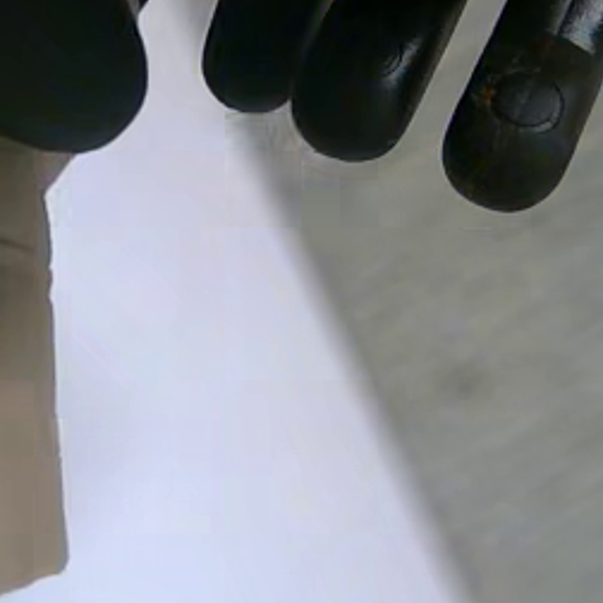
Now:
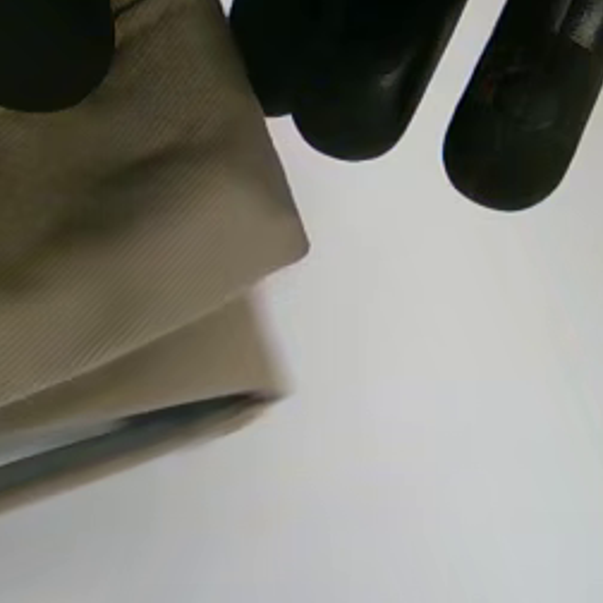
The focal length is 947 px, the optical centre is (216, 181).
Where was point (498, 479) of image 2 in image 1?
out of view
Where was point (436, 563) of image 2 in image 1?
out of view
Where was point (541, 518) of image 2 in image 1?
out of view
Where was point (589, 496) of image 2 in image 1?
out of view
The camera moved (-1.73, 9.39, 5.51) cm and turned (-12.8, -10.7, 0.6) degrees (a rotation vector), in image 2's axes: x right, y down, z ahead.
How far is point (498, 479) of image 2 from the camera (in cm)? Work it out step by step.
Same point in image 1: out of view, so can't triangulate
Depth by eye ≈ 33.9 cm
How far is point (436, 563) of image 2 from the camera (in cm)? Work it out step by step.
Same point in image 1: out of view, so can't triangulate
Depth by eye ≈ 30.2 cm
